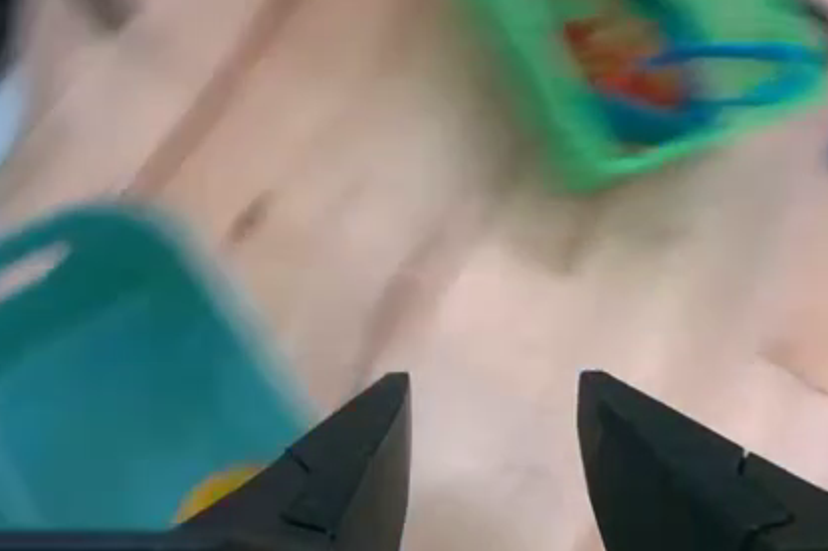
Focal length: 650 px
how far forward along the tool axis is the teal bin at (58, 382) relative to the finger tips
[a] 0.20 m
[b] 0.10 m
b
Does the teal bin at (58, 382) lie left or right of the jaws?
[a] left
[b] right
a
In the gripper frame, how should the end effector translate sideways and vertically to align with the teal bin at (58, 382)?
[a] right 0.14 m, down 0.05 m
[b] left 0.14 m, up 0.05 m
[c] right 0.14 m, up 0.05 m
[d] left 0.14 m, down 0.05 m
d
